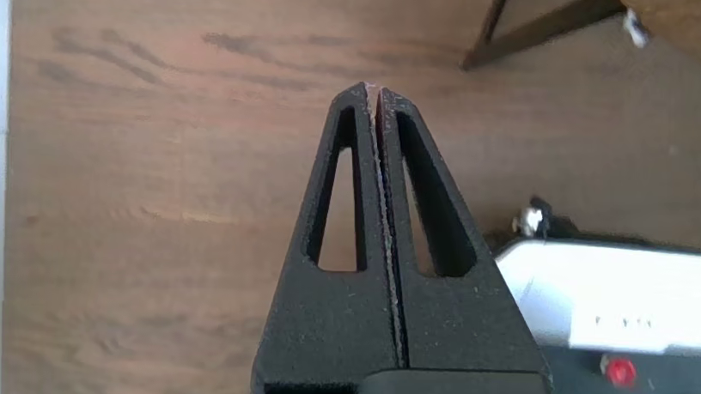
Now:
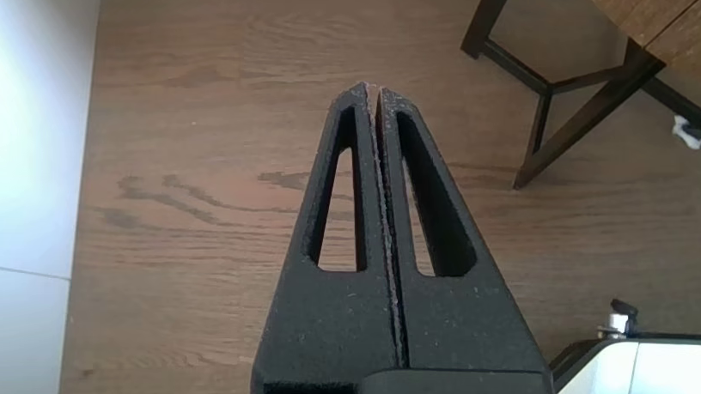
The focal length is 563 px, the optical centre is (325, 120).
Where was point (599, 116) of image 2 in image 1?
[557, 33]
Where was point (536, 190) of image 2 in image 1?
[482, 74]
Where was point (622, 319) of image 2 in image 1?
[536, 215]
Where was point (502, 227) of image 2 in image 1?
[444, 108]
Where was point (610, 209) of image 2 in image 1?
[547, 98]
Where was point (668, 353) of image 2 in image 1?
[570, 253]
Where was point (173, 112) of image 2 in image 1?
out of view
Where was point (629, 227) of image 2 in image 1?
[560, 116]
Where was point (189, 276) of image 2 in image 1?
[131, 135]
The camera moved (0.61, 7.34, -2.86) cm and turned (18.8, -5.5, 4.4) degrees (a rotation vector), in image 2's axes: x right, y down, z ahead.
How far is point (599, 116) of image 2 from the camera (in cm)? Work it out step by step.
In image 1: (557, 33)
Lens distortion: small
With the camera's turn undone = (557, 33) rotated by (-18.8, 5.5, -4.4) degrees = (622, 199)
Shift in y = 199 - 116 = 83 px
Pixels from centre = 199 - 120 = 79 px
Depth = (focal length * move down - pixels from centre * move ahead) / shift = (563 * 7.34 - 79 * (-2.86)) / 83 = (4132.42 - (-225.94)) / 83 = 4358.36 / 83 = 52.5 cm
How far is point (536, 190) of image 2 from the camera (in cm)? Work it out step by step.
In image 1: (482, 74)
Lens distortion: small
With the camera's turn undone = (482, 74) rotated by (-18.8, 5.5, -4.4) degrees = (550, 248)
Shift in y = 248 - 190 = 58 px
Pixels from centre = 248 - 120 = 128 px
Depth = (focal length * move down - pixels from centre * move ahead) / shift = (563 * 7.34 - 128 * (-2.86)) / 58 = (4132.42 - (-366.08)) / 58 = 4498.5 / 58 = 77.6 cm
